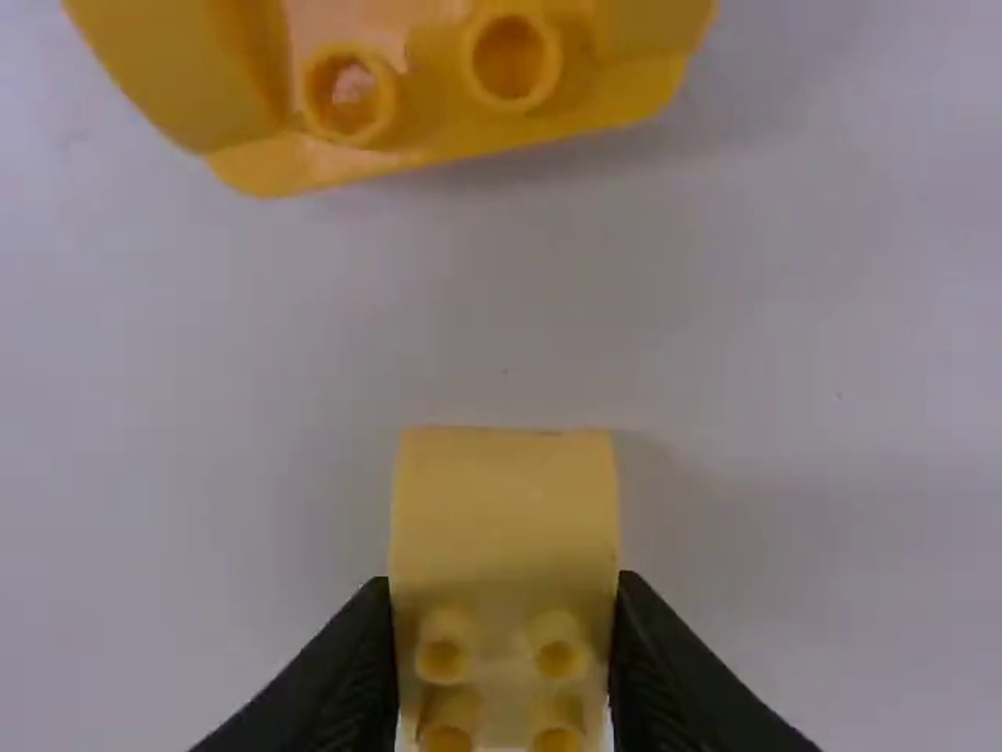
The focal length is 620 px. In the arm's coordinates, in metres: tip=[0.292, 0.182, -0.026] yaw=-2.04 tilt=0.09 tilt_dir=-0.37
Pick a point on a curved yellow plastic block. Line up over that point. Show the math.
Curved yellow plastic block: pixel (503, 509)
Going straight down, the gripper lands at: (507, 608)
Error right in the picture ~ 0.000 m
Error up in the picture ~ 0.020 m
Picture right, in the arm's axes = (cos(yaw), sin(yaw)) = (cos(-2.04), sin(-2.04)) = (-0.452, -0.892)
Picture up, in the arm's axes = (-sin(yaw), cos(yaw)) = (0.892, -0.452)
Move = error right * picture right + error up * picture up = 0.000 * (-0.452, -0.892) + 0.020 * (0.892, -0.452) = (0.018, -0.009) m
Target = tip + move = (0.292, 0.182) + (0.018, -0.009) = (0.310, 0.173) m
Distance to move = sqrt(0.018**2 + (-0.009)**2) = 0.02012 m
Lined up before moving (within 0.02 m)? 0.02012 >= 0.02, so no
